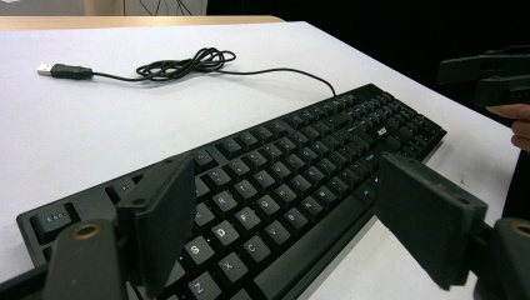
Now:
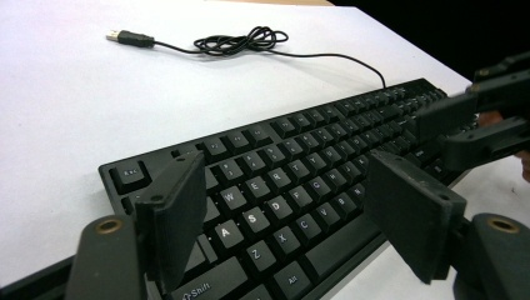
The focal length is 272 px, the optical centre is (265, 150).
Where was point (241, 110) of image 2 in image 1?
[188, 134]
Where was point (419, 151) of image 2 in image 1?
[369, 155]
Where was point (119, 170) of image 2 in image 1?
[41, 217]
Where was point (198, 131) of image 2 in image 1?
[140, 162]
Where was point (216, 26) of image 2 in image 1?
[161, 52]
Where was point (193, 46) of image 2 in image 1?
[135, 74]
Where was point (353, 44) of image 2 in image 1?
[302, 57]
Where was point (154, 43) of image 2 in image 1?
[92, 74]
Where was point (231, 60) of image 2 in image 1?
[178, 84]
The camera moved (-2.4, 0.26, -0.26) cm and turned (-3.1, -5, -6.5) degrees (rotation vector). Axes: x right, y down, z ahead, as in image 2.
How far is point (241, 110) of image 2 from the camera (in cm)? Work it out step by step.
Same point in image 1: (188, 134)
Lens distortion: small
With the camera's turn undone = (188, 134) rotated by (3.1, 5, 6.5) degrees = (216, 112)
Parallax in x = 216 - 241 = -25 px
Pixels from centre = 216 - 265 = -49 px
Depth = (focal length * move right - pixels from centre * move ahead) / parallax = (272 * (-2.4) - (-49) * (-0.26)) / (-25) = (-652.8 - 12.74) / (-25) = -665.54 / (-25) = 26.6 cm
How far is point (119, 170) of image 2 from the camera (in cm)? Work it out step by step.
Same point in image 1: (41, 217)
Lens distortion: small
With the camera's turn undone = (41, 217) rotated by (3.1, 5, 6.5) degrees = (75, 175)
Parallax in x = 75 - 119 = -44 px
Pixels from centre = 75 - 265 = -190 px
Depth = (focal length * move right - pixels from centre * move ahead) / parallax = (272 * (-2.4) - (-190) * (-0.26)) / (-44) = (-652.8 - 49.4) / (-44) = -702.2 / (-44) = 16.0 cm
